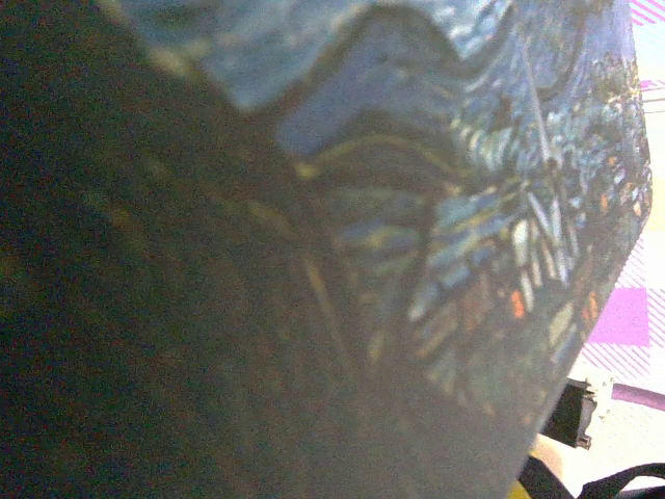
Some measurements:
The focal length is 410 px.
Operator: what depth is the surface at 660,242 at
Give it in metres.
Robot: 0.619 m from the camera.
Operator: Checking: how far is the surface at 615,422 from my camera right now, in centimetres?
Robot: Around 60.0 cm.
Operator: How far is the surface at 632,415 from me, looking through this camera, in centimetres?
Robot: Estimated at 59.3 cm.
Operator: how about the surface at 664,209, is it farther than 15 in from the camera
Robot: Yes
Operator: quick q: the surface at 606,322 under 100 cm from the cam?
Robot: Yes
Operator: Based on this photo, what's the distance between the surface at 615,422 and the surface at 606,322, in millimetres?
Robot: Best guess: 146 mm.
